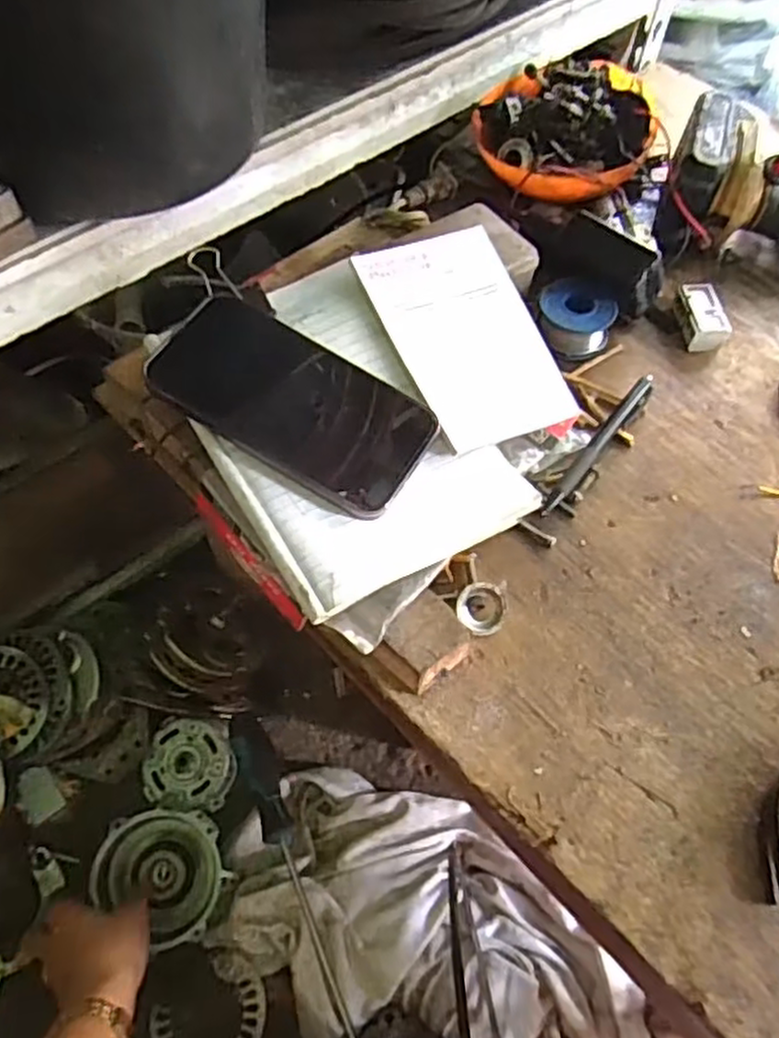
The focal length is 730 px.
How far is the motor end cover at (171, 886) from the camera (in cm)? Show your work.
Edge pixels: (156, 808), (156, 952)
True size across the line of sight ≈ 12.3 cm
Size in the image = 952 − 808 = 144 px
Distance from the camera = focal length × true size / size in the image = 730 × 12.3 / 144 = 62.4 cm
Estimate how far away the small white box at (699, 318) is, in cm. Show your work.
Edge pixels: (692, 284), (712, 351)
True size across the line of sight ≈ 5.2 cm
Size in the image = √((712 − 692)² + (351 − 284)²) = 70 px
Distance from the camera = focal length × true size / size in the image = 730 × 5.2 / 70 = 54.2 cm
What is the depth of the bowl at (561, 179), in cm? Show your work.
Edge pixels: (472, 131), (658, 131)
True size across the line of sight ≈ 14.9 cm
Size in the image = 658 − 472 = 186 px
Distance from the camera = focal length × true size / size in the image = 730 × 14.9 / 186 = 58.5 cm
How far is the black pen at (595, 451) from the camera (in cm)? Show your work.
Edge pixels: (646, 375), (556, 510)
True size across the line of sight ≈ 10.7 cm
Size in the image = √((646 − 556)² + (510 − 375)²) = 162 px
Distance from the camera = focal length × true size / size in the image = 730 × 10.7 / 162 = 48.2 cm
